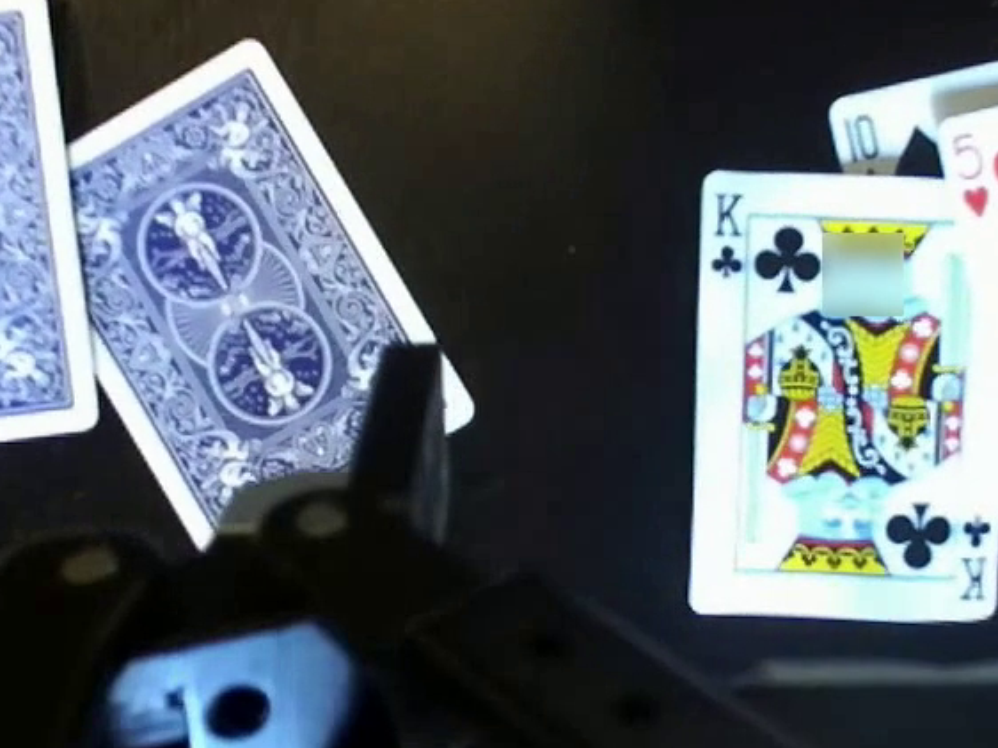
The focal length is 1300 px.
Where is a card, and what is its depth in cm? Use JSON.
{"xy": [251, 304], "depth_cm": 26.7}
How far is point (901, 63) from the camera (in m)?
0.26
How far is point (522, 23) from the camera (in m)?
0.27
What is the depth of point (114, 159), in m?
0.27
